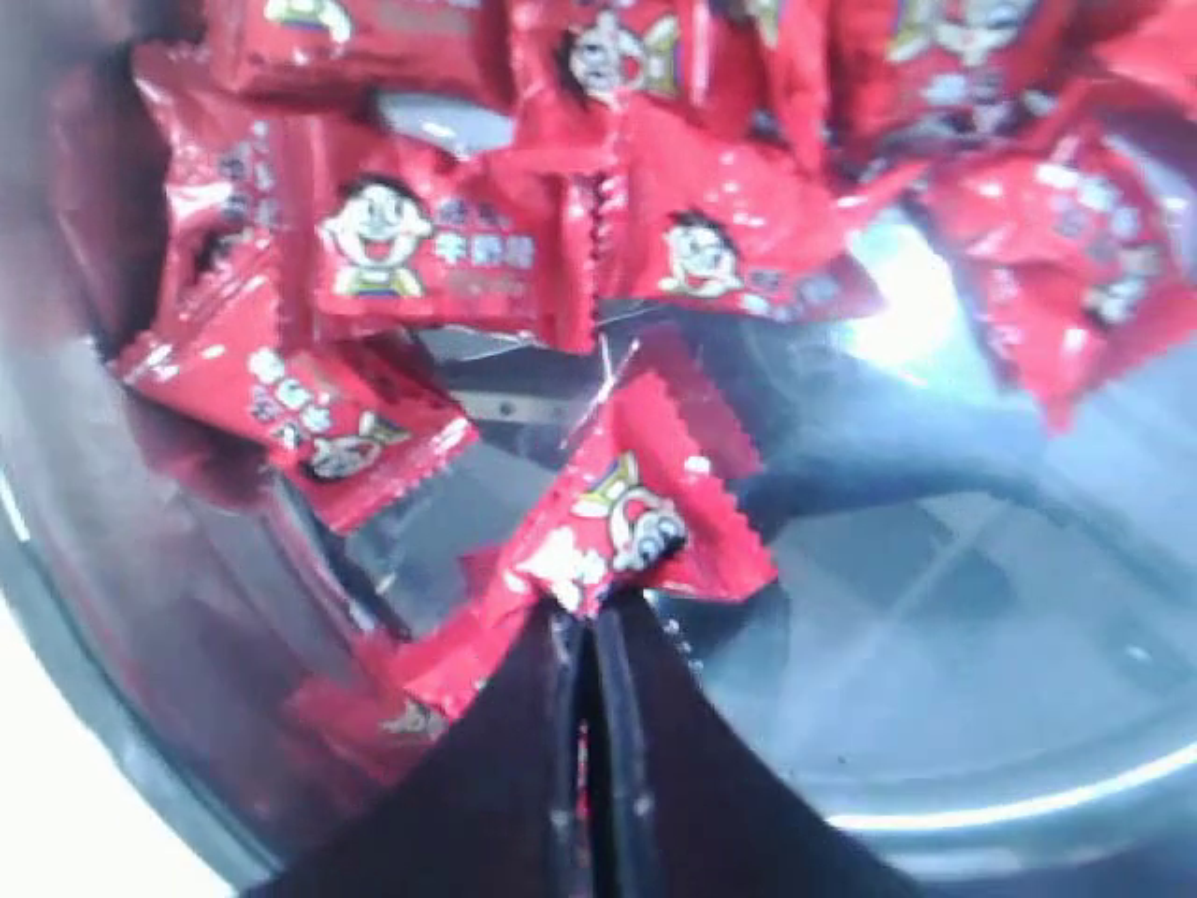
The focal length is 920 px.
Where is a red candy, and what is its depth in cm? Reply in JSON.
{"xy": [292, 47], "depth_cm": 11.2}
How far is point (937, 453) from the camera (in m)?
0.134
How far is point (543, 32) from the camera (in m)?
0.110
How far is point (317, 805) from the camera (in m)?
0.135
